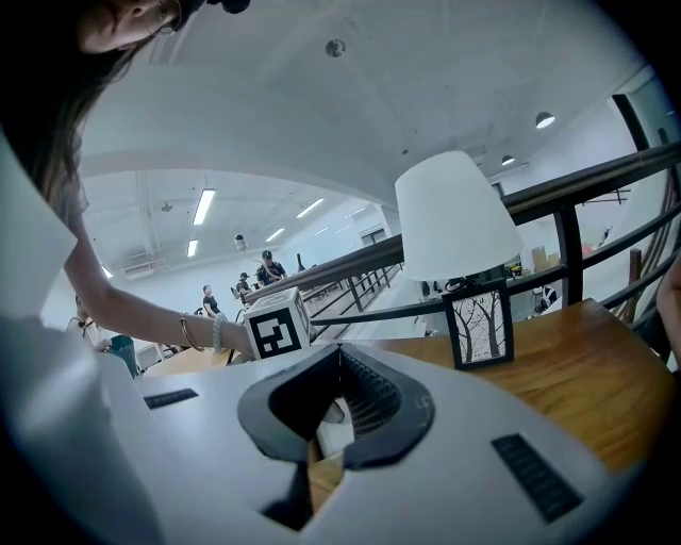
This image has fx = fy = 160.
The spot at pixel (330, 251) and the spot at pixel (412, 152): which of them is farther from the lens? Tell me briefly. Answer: It would be the spot at pixel (330, 251).
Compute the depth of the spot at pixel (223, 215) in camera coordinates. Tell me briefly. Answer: Its depth is about 11.7 ft.
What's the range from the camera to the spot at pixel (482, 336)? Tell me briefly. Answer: The spot at pixel (482, 336) sits about 0.7 ft away.
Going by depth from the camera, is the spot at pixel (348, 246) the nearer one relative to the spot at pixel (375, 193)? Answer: nope
